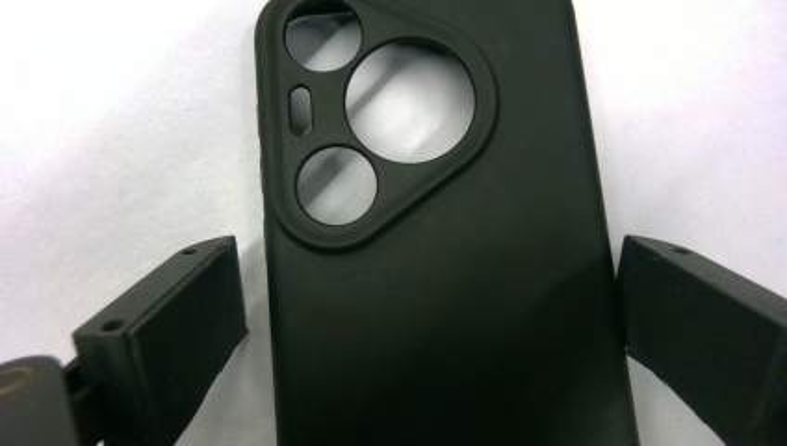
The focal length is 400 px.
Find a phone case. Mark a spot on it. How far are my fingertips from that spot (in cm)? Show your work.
Where the fingertips would meet: at (430, 246), depth ≈ 11.2 cm
Phone case: at (446, 327), depth ≈ 9.5 cm
Ahead = object depth − fingertip depth = 9.5 − 11.2 = -1.7 cm
Right of the fingertips ≈ 0.2 cm
Down from the fingertips ≈ 1.8 cm
Distance = √(ahead² + right² + down²) = √((-1.7)² + 0.2² + 1.8²) = 2.5 cm
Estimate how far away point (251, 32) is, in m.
0.11
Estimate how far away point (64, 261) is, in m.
0.10
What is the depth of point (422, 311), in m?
0.10
